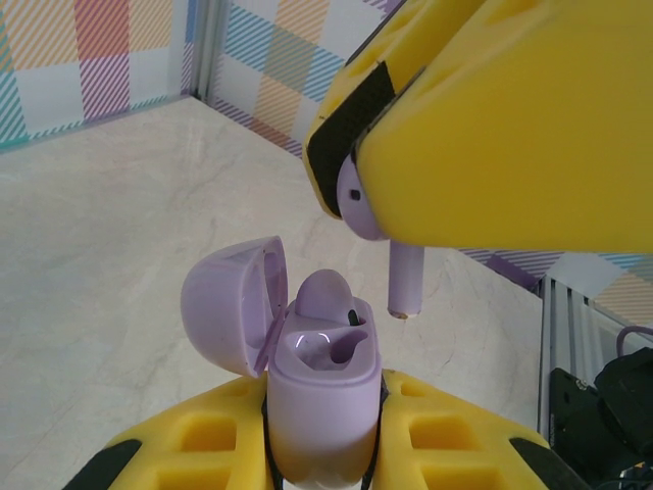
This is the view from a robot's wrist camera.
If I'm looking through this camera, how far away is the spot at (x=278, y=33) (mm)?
Around 694 millimetres

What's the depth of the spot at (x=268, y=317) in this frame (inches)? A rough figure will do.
Around 3 inches

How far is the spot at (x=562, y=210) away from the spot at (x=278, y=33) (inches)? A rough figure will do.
Around 30 inches

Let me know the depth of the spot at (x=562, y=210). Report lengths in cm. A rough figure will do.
Around 5 centimetres

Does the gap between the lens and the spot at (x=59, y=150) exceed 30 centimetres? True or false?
True

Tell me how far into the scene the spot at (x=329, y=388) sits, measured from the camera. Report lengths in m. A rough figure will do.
Around 0.06 metres

